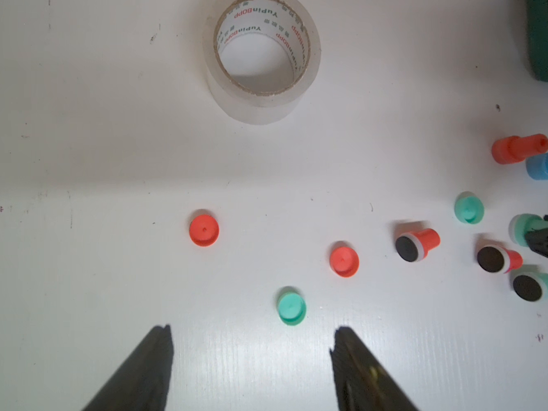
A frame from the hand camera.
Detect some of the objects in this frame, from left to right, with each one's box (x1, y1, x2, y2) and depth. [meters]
- red plastic cap: [189, 214, 220, 247], 0.248 m
- green plastic cap: [277, 291, 306, 326], 0.251 m
- red plastic cap: [330, 246, 360, 278], 0.260 m
- red marker: [396, 229, 440, 262], 0.249 m
- red plastic cap: [413, 229, 441, 256], 0.254 m
- green plastic cap: [454, 193, 484, 225], 0.278 m
- red marker: [477, 245, 523, 273], 0.262 m
- red plastic cap: [506, 250, 523, 273], 0.264 m

